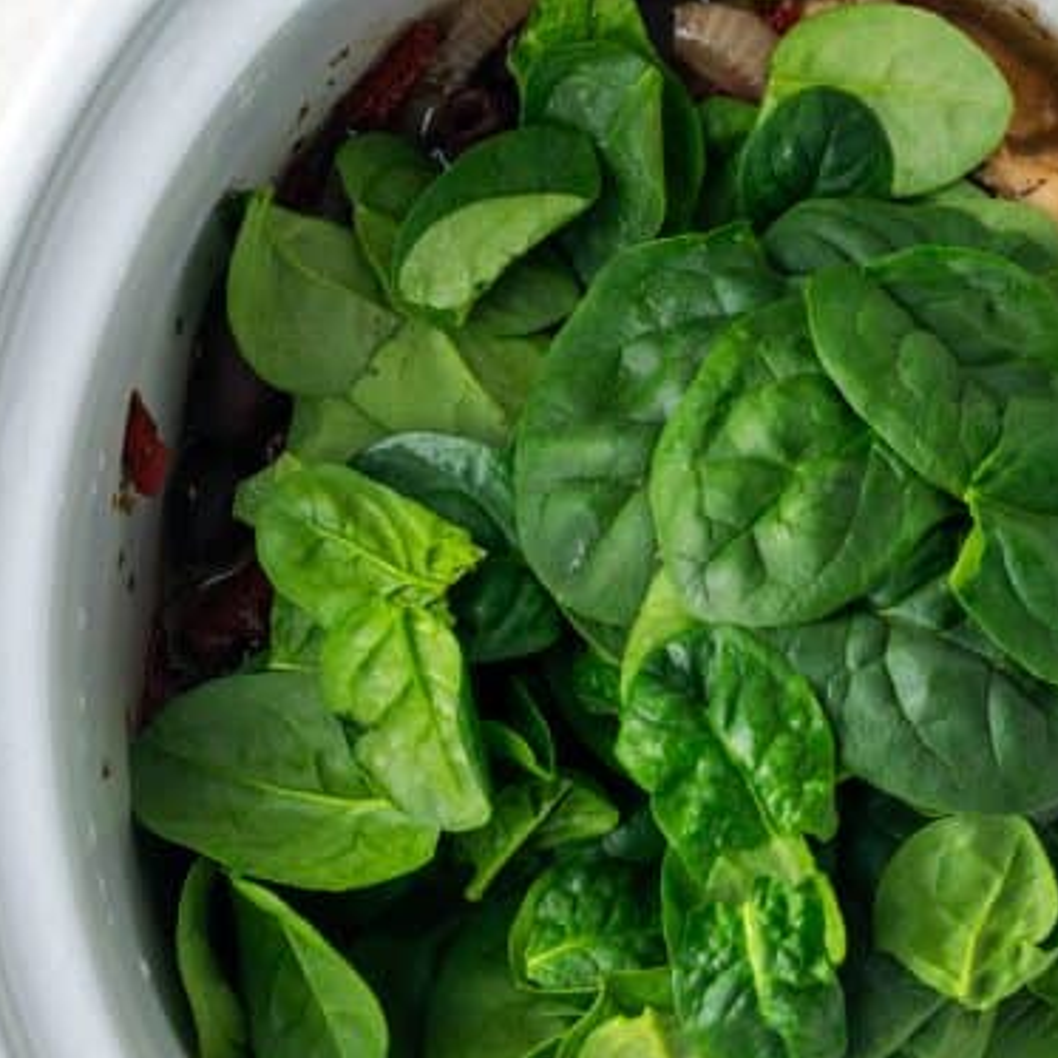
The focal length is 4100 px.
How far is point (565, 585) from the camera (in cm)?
62.5
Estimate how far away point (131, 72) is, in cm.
61.7
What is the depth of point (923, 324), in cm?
61.6
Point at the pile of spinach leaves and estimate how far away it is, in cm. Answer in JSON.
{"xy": [758, 653], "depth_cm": 61.2}
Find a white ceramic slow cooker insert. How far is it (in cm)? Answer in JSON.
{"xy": [58, 608], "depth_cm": 62.3}
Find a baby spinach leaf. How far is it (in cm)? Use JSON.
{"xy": [622, 415], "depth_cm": 62.4}
